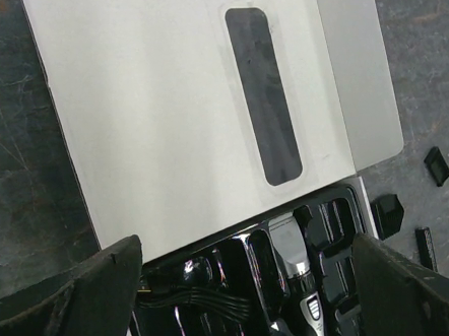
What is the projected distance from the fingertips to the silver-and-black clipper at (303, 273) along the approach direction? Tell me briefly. 9.8cm forward.
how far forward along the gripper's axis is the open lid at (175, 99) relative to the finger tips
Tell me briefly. Close to 15.8cm.
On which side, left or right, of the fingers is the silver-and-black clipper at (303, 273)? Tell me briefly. Right.
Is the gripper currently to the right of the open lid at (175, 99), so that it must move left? yes
